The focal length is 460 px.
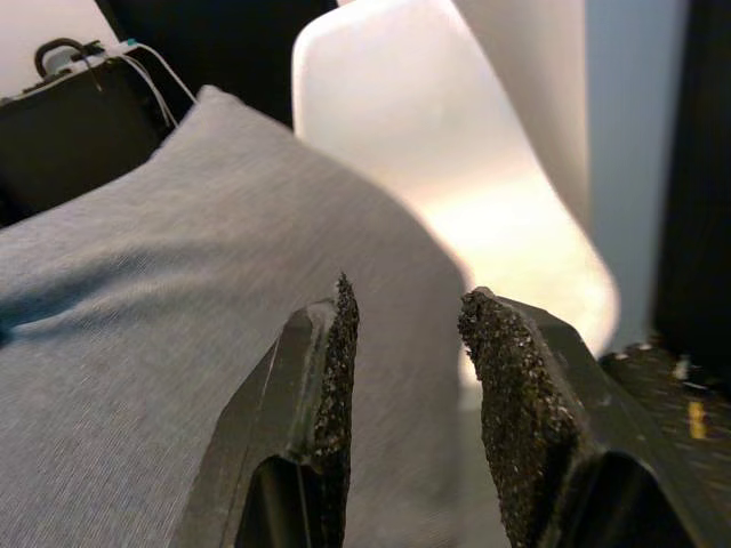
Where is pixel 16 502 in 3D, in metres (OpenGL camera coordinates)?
(-0.090, -0.060, -0.117)

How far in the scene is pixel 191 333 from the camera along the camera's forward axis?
15.9cm

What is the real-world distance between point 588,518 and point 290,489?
0.040 meters

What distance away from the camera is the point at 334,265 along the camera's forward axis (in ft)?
0.719

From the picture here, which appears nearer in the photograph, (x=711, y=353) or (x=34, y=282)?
(x=34, y=282)

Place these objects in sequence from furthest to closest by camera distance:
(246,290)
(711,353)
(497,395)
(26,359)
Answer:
(711,353)
(246,290)
(26,359)
(497,395)

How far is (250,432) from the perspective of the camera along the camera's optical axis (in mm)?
66

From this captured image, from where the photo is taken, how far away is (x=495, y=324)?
0.090m

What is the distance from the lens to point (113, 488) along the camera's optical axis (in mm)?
123

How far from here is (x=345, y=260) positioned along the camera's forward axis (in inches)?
8.95

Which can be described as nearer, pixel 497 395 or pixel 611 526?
pixel 611 526

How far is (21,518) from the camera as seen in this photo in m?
0.115

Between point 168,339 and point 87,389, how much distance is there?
2.7cm

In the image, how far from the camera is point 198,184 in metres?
0.232

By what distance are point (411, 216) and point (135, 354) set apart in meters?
0.181

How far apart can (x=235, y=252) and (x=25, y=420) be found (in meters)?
0.089

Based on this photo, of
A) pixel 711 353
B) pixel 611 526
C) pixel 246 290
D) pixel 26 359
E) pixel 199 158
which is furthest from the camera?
pixel 711 353

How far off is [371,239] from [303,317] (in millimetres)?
165

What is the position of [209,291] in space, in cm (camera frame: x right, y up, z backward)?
(-6.0, -1.0, -17.2)

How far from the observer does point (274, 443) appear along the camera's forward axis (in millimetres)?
62

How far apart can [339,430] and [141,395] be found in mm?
98

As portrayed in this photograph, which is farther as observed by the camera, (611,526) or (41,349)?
(41,349)

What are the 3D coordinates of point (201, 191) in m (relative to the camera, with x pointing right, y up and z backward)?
(-0.083, 0.037, -0.226)
